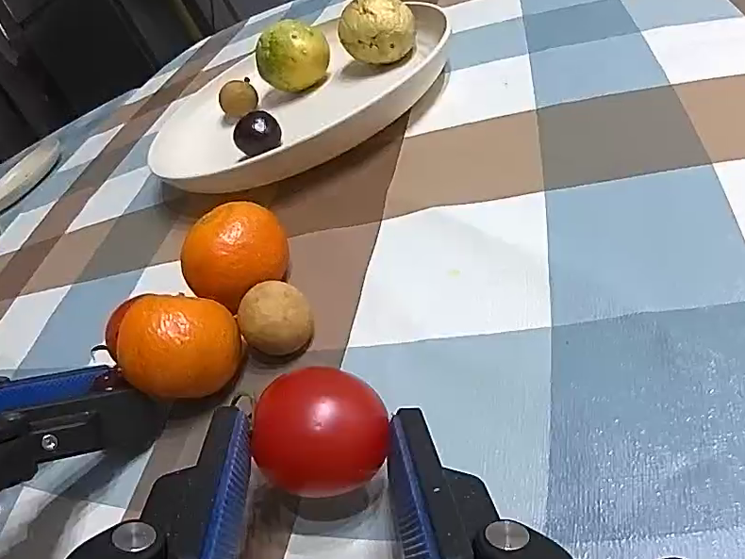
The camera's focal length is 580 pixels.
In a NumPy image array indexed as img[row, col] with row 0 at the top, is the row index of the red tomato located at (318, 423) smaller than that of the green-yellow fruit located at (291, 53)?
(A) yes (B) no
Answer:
B
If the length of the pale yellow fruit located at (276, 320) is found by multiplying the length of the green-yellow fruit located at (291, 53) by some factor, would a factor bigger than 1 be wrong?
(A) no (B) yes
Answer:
B
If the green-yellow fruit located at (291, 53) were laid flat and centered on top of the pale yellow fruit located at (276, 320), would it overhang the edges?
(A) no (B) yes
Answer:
B
